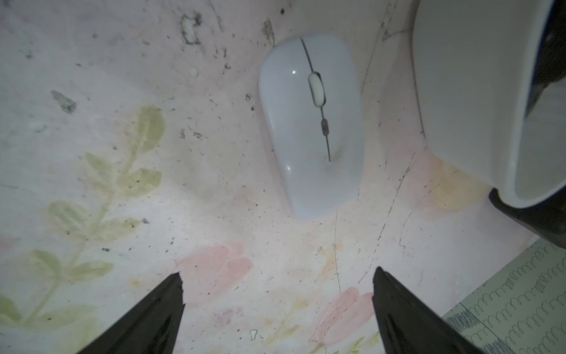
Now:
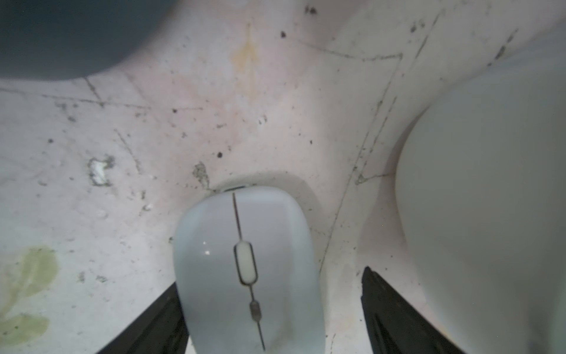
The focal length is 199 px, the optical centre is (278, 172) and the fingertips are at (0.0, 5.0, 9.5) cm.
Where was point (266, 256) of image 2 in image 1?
[330, 86]
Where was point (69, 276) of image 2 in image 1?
[173, 133]
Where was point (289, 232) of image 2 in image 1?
[344, 66]
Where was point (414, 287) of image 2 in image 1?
[417, 136]
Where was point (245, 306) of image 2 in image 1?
[318, 124]
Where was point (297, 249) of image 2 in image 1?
[350, 81]
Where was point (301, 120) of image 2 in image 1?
out of view
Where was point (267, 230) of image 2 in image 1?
[330, 64]
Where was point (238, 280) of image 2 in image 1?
[312, 103]
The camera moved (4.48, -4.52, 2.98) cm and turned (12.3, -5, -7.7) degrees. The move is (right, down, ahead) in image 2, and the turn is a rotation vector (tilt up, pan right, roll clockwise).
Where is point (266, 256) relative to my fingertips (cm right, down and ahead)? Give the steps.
Match in image 1: (330, 86)
Lens distortion: small, but non-square pixels can throw off triangulation
Estimated depth ≈ 7.6 cm
Right of the camera ≈ -0.5 cm
Down from the camera ≈ 3.0 cm
From the fingertips = (right, down, depth) - fingertips = (-0.5, 3.0, 7.6) - (0.0, 5.0, 9.5) = (-0.5, -2.0, -1.9) cm
If I closed now, would that point be between the fingertips? no
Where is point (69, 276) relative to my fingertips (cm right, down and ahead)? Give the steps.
Match in image 1: (173, 133)
Lens distortion: small
Corrected for the turn = (173, 133) rotated by (-12.3, 5, 7.7) degrees = (199, 165)
Shift in x = 199 - 69 = 130 px
Pixels from centre = 199 - 278 = -79 px
Depth = (focal length × move right - pixels from centre × move ahead) / shift = (199 × 4.48 - (-79) × 2.98) / 130 = (891.52 - (-235.42)) / 130 = 1126.94 / 130 = 8.7 cm
Right of the camera ≈ -9.2 cm
Down from the camera ≈ 4.3 cm
From the fingertips = (right, down, depth) - fingertips = (-9.2, 4.3, 8.7) - (0.0, 5.0, 9.5) = (-9.2, -0.7, -0.8) cm
If I closed now, would that point be between the fingertips? no
